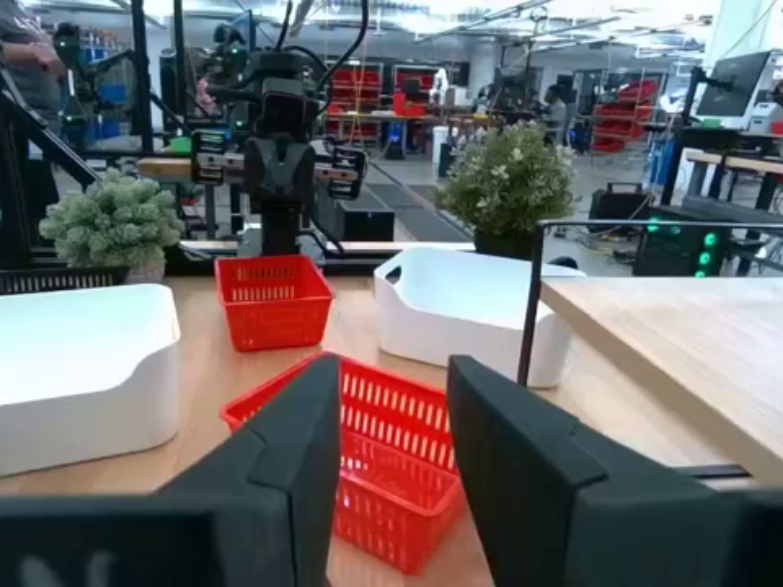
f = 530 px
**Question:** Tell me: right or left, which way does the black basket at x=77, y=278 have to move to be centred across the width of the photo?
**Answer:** right

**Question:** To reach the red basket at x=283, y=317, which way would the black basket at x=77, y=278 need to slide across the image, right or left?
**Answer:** right

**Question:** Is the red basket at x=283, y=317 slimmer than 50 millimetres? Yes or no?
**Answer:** no

